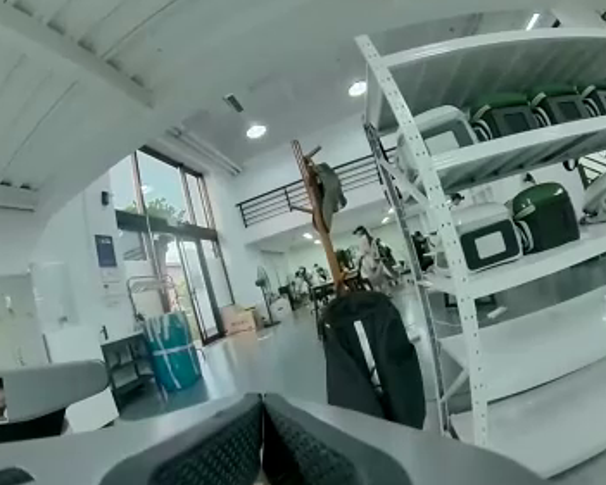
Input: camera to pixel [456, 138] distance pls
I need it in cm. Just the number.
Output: 94
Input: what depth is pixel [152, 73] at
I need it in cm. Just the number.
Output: 156
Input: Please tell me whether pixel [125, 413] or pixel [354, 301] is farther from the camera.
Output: pixel [125, 413]
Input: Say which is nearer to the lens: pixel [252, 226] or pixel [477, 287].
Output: pixel [477, 287]
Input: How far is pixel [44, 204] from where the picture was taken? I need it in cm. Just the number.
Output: 206
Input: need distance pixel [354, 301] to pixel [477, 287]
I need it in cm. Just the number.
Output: 40
